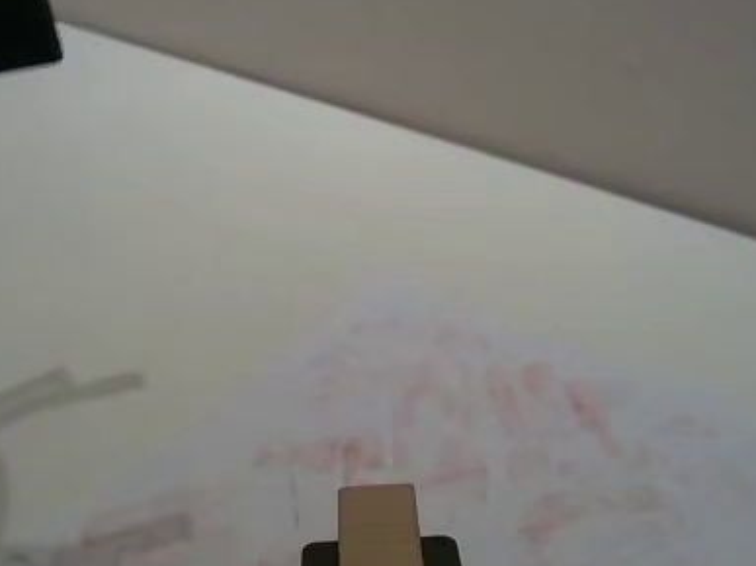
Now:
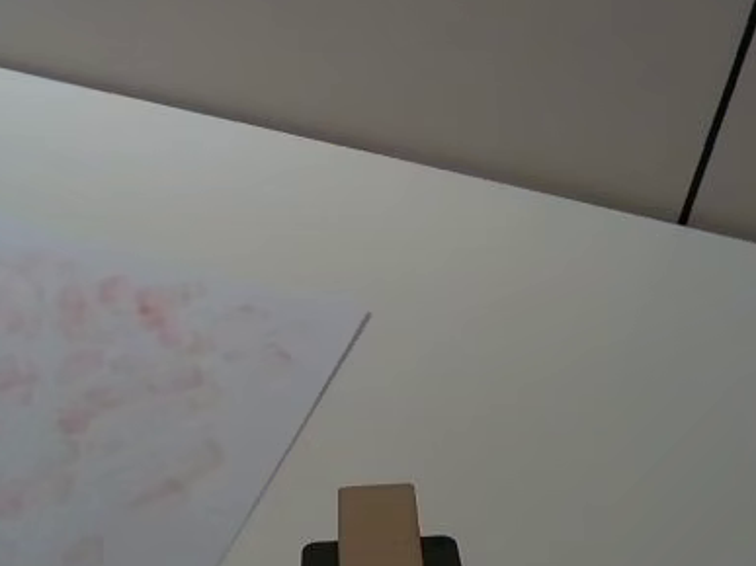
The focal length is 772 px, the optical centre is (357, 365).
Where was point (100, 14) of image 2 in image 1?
[489, 77]
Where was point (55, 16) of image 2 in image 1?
[439, 75]
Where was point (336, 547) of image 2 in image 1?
on the gripper
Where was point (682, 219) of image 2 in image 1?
out of view
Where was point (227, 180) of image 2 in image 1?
[628, 264]
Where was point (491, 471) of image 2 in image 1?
out of view
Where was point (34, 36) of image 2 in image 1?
[411, 91]
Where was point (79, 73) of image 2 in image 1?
[450, 130]
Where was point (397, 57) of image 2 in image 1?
out of view
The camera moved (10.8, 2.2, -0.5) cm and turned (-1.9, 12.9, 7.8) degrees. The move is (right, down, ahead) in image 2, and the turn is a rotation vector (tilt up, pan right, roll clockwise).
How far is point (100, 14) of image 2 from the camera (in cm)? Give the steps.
Match in image 1: (489, 77)
Lens distortion: small
With the camera's turn undone = (489, 77) rotated by (1.9, -12.9, -7.8) degrees = (273, 46)
Disparity in x = 273 - 100 = 173 px
Pixels from centre = 273 - 357 = -84 px
Depth = (focal length * move right - pixels from centre * move ahead) / disparity = (772 * 10.8 - (-84) * (-0.5)) / 173 = (8337.6 - 42) / 173 = 8295.6 / 173 = 48.0 cm
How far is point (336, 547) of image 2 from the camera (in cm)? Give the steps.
Match in image 1: it moves with the camera, so can't triangulate
Estimated depth ~ 16.8 cm
